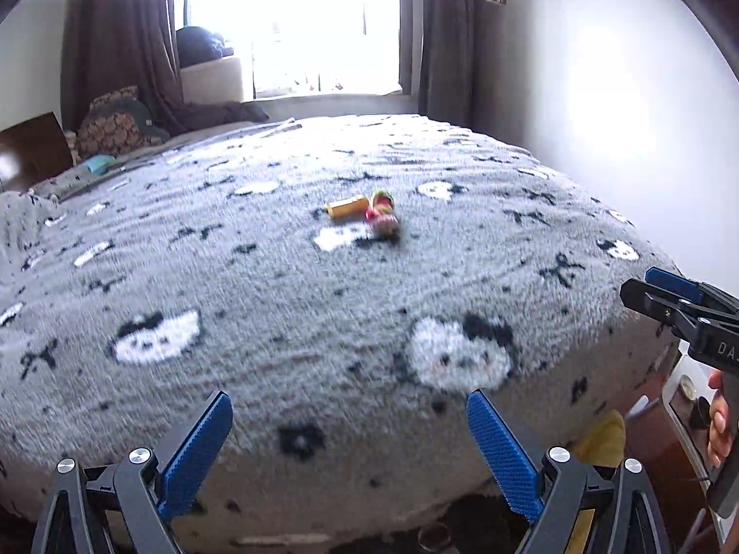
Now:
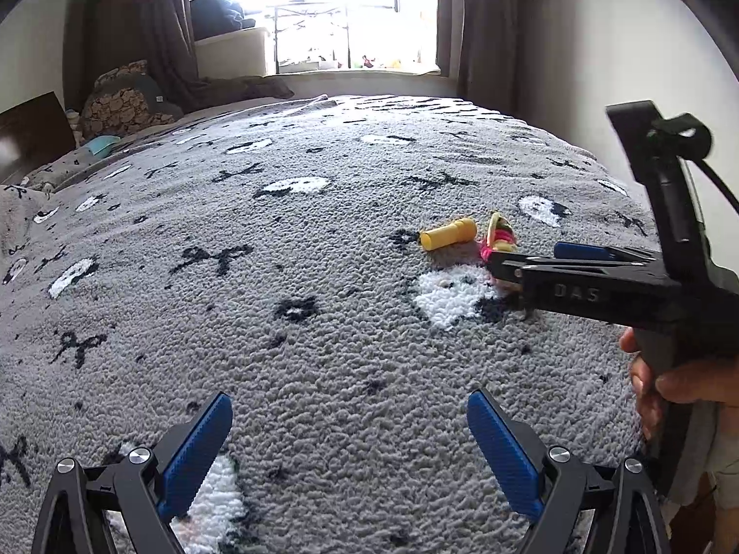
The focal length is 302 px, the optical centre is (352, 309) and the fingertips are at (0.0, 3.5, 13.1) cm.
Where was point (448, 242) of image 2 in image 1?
[347, 211]
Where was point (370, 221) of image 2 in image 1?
[299, 205]
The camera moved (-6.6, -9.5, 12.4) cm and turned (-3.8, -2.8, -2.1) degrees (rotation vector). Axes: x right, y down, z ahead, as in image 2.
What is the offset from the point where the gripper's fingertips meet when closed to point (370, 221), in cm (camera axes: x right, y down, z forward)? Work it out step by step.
Same point in image 1: (299, 205)
Lens distortion: too large to triangulate
Depth by eye ≈ 27.9 cm
Right of the camera ≈ 1.7 cm
Down from the camera ≈ -8.4 cm
From the fingertips = (right, down, depth) - fingertips = (1.7, -8.4, 27.9) - (0.0, 3.5, 13.1) = (1.7, -11.9, 14.8) cm
Between the fingers? no
